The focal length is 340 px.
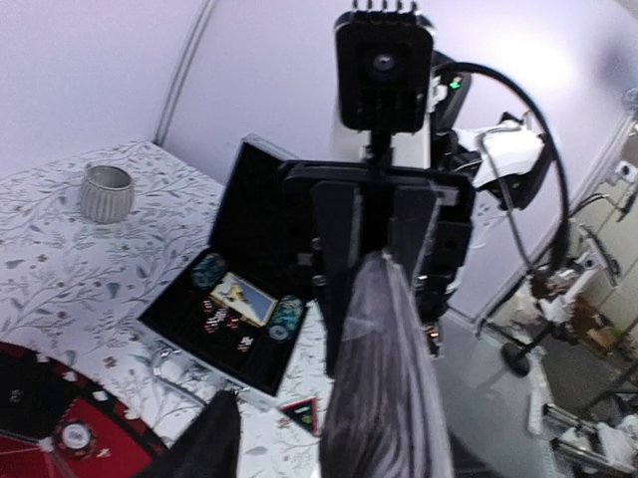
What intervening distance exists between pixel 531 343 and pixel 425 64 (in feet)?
3.057

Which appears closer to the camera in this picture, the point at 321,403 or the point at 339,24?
the point at 339,24

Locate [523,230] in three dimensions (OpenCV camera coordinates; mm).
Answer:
(503, -10, 720)

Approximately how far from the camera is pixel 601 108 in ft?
1.821

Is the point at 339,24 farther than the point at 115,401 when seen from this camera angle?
No

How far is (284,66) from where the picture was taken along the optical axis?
732 mm

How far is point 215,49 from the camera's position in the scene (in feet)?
2.482

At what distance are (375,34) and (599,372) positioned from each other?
15.699ft

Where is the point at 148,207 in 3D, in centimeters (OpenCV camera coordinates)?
(-32.7, -5.3, 60.5)

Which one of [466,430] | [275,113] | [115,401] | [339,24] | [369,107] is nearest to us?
[339,24]

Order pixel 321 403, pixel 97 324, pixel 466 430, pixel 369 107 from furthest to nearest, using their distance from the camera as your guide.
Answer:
pixel 466 430 → pixel 321 403 → pixel 97 324 → pixel 369 107

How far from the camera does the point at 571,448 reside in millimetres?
518

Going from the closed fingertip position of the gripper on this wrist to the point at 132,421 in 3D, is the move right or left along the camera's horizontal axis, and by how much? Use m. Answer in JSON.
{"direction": "left", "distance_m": 0.198}

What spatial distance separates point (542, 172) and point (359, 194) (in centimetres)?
38.3

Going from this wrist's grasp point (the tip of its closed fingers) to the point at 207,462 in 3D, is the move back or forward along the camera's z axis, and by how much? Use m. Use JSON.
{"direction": "back", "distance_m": 0.030}

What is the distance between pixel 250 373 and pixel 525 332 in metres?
0.987

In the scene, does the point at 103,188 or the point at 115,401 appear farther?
the point at 103,188

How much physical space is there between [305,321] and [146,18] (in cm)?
71.1

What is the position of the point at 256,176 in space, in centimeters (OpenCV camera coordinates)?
(-8.4, -8.2, 46.9)

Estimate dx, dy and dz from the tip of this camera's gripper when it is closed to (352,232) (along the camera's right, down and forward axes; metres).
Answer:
(0.013, -0.053, 0.034)

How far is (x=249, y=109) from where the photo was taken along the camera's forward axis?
2.602 ft

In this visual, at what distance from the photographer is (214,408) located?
0.258 ft

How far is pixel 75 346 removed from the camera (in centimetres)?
32.2

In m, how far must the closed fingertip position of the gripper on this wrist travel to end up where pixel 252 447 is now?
0.322

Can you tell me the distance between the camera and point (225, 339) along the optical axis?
44.5 cm

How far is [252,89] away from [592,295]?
4991 millimetres

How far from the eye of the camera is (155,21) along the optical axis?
1.976 feet
